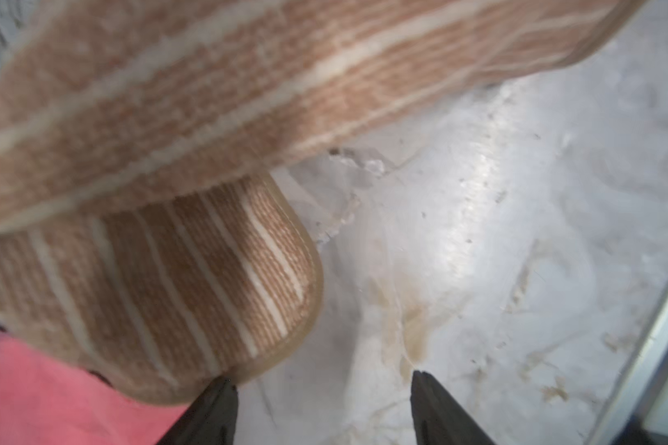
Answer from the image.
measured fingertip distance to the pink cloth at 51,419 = 16 cm
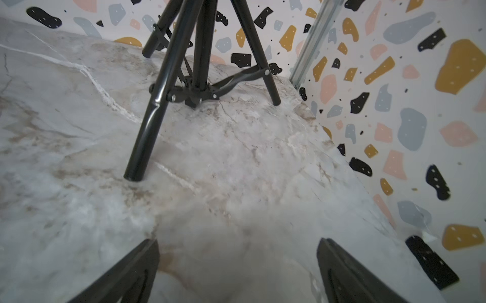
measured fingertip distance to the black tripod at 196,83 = 22 cm
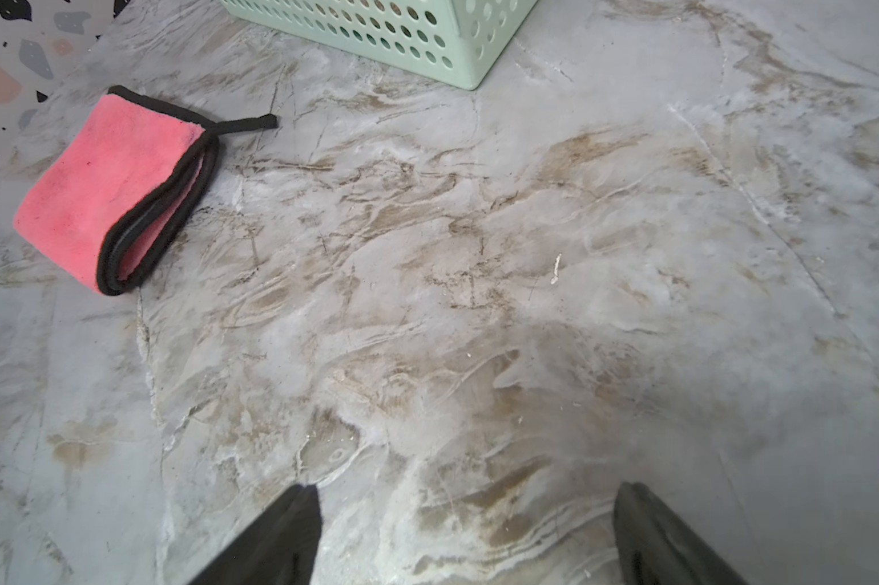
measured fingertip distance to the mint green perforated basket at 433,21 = 25 cm
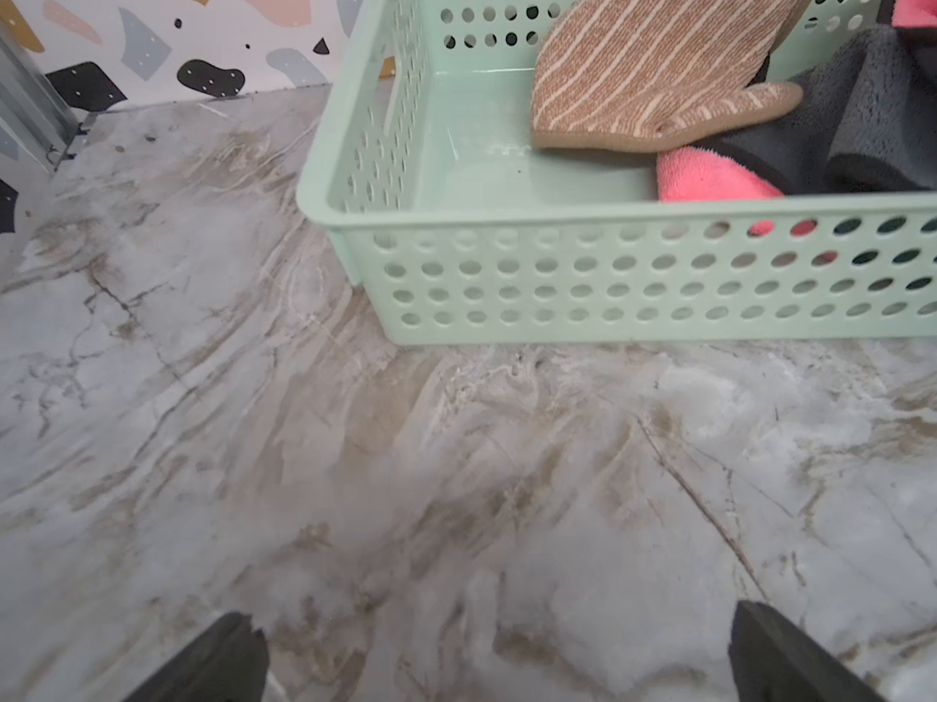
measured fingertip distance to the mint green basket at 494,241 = 11 cm
